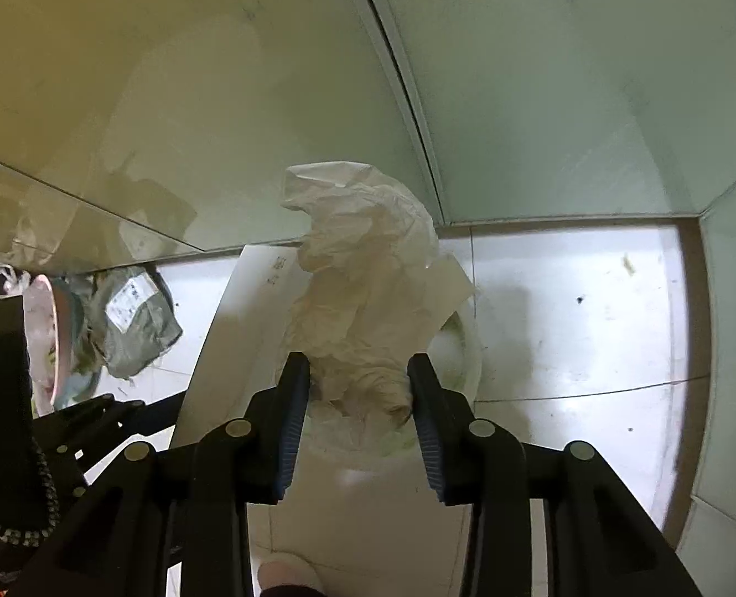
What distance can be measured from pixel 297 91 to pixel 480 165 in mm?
129

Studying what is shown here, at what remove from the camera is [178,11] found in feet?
0.256

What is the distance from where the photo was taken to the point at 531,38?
3.78 inches

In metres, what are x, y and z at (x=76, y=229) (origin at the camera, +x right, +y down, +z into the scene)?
(-0.347, -0.077, 0.289)

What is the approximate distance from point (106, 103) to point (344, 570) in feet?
1.748

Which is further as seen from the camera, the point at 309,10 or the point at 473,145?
the point at 473,145

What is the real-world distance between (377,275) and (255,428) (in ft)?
0.230

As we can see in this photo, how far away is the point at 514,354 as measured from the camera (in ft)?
1.209

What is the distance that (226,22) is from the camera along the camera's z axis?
0.295 ft

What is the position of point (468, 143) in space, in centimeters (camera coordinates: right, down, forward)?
(6.1, -9.1, 18.2)

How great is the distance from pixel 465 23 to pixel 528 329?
34.4cm

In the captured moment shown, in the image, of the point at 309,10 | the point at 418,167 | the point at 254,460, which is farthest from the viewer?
the point at 418,167

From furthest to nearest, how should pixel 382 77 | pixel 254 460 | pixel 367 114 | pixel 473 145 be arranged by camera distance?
pixel 473 145 → pixel 367 114 → pixel 382 77 → pixel 254 460

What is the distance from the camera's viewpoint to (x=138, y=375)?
0.549 m

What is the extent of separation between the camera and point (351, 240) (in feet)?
0.405

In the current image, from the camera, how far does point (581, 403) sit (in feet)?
1.089

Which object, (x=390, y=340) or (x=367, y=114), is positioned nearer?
(x=390, y=340)

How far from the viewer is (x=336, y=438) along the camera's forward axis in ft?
0.415

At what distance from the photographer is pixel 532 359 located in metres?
0.361

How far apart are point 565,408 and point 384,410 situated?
0.330m

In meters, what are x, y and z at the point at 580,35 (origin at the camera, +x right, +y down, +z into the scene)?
(0.089, -0.105, 0.087)

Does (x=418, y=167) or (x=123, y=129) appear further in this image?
(x=418, y=167)

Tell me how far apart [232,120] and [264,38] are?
0.207 ft
